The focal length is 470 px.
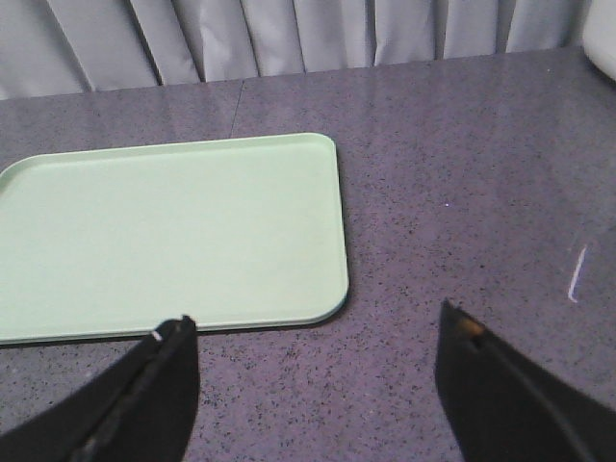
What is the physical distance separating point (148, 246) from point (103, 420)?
1.225 ft

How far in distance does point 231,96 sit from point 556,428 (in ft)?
2.13

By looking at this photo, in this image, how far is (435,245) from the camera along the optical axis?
1.317ft

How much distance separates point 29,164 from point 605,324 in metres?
0.59

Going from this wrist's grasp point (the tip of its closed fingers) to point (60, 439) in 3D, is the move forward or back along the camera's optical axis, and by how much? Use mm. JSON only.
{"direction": "back", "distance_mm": 49}

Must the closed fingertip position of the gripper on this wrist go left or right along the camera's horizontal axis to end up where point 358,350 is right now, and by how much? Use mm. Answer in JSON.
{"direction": "right", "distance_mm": 34}

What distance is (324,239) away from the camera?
417 mm

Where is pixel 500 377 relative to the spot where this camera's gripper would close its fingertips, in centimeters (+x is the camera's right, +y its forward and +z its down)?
(3.1, -3.4, -0.5)

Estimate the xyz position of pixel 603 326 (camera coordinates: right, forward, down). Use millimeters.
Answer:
(203, 326, 73)

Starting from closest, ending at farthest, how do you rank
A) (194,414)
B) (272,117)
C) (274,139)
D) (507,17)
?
(194,414), (274,139), (272,117), (507,17)

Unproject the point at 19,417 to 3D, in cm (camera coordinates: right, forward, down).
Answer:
(-19.0, 31.8, 13.2)

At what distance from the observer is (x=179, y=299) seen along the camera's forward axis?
379 millimetres

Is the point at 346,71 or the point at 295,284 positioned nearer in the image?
the point at 295,284

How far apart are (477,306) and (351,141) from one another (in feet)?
0.85

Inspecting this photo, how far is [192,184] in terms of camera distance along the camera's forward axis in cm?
49.7

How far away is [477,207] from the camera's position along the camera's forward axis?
434 mm

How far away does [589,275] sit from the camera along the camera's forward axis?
36.1 centimetres

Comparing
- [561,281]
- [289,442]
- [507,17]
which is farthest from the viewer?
[507,17]

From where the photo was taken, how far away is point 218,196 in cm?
47.7

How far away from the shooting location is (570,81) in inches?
23.52

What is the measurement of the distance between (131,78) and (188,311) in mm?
483

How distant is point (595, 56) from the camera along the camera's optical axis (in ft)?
1.89

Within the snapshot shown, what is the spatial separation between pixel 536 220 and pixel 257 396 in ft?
0.91

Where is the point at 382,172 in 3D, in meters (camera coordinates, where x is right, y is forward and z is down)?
(0.080, 0.490, -0.049)

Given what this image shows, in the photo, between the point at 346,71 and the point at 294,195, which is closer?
the point at 294,195

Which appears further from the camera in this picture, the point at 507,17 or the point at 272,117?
the point at 507,17

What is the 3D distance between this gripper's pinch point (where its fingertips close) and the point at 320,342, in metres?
0.23
